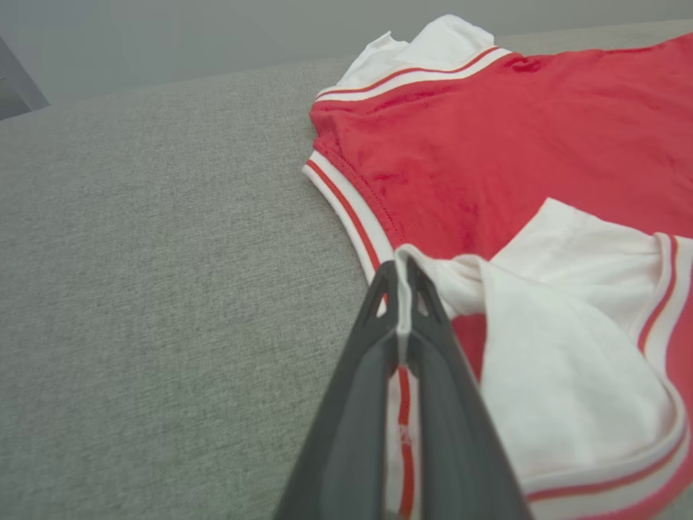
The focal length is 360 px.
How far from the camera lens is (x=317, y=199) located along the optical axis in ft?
0.611

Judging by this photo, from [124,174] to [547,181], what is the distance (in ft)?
0.784

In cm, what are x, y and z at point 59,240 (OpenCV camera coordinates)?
(-14.5, -1.0, 19.0)

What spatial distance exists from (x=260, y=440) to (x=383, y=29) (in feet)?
1.839

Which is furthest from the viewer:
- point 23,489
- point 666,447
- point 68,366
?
point 68,366

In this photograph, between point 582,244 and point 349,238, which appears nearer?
point 582,244

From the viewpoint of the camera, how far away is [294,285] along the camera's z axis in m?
0.158

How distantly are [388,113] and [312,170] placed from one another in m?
0.064

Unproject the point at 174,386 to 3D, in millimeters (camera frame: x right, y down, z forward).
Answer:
(-64, 47, 140)

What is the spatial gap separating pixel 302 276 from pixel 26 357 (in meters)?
0.116

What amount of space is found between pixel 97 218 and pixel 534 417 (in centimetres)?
21.8

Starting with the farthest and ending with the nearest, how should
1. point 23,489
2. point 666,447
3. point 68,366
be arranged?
point 68,366 → point 23,489 → point 666,447

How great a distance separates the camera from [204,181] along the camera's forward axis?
204 mm

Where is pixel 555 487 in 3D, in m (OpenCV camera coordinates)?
(0.053, 0.058, 0.083)

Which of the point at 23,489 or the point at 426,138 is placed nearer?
the point at 23,489

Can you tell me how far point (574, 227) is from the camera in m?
0.129

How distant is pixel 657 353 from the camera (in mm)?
114

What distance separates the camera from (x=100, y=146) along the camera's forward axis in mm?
240

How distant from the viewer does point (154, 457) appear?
0.417ft

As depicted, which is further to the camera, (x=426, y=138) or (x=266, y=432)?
(x=426, y=138)

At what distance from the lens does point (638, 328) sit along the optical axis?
117 mm

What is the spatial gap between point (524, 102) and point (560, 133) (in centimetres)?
3.7

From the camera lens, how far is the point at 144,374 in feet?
0.471
